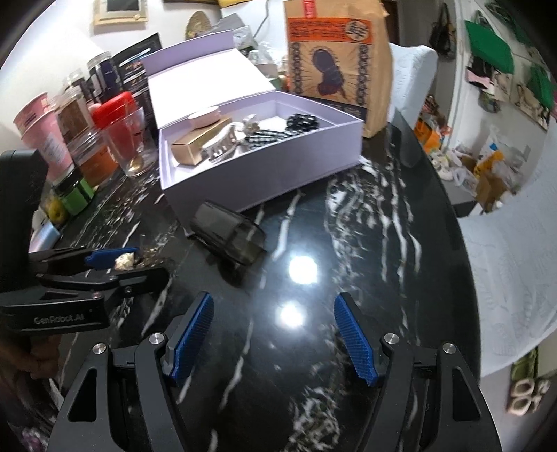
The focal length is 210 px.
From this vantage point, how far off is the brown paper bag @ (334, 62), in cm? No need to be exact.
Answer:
23 centimetres
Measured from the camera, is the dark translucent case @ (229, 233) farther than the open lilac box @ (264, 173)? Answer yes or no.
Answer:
no
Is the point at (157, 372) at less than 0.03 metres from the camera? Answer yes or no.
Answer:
no
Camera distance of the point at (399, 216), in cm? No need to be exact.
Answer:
18 centimetres
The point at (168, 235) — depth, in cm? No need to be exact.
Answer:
21 centimetres
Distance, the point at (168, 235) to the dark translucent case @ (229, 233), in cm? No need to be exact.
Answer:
11 centimetres
